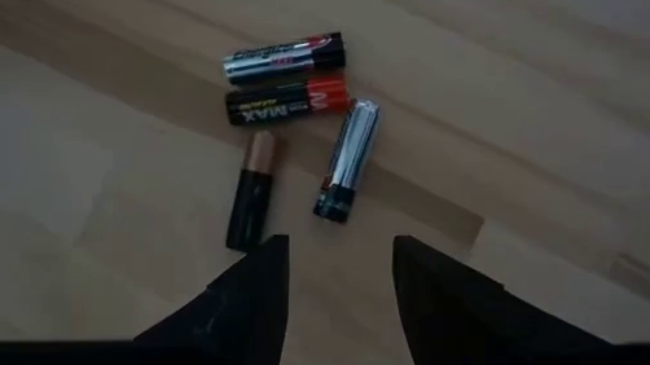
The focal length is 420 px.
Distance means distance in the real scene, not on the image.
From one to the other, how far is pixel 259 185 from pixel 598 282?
0.437ft

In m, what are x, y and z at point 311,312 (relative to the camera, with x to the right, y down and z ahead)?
(-0.006, 0.053, 0.170)

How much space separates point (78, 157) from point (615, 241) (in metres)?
0.223

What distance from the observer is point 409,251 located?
92 mm

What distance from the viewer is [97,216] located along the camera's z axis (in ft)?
0.591

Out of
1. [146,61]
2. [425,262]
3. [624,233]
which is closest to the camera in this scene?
[425,262]

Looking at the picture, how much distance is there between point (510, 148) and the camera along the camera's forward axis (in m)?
0.166

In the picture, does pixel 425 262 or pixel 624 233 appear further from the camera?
pixel 624 233

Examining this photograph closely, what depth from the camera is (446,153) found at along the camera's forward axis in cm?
16.8

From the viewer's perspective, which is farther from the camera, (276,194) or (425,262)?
(276,194)

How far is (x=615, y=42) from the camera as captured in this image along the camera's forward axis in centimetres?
16.5

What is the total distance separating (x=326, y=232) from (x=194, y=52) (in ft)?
0.318

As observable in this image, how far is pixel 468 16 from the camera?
0.559ft

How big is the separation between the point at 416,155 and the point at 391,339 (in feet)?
0.240

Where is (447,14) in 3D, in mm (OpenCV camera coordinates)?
(49, -68, 171)

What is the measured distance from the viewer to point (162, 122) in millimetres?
180

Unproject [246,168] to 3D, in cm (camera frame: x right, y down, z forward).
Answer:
(-3.1, -0.5, 16.6)

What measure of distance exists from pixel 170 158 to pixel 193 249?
0.041 metres

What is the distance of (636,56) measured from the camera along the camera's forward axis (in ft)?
0.538

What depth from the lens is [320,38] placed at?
0.164 meters

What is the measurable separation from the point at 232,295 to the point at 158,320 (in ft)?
0.418

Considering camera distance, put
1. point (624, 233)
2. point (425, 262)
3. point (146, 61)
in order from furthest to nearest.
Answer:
point (146, 61)
point (624, 233)
point (425, 262)

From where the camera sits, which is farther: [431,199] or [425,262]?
[431,199]
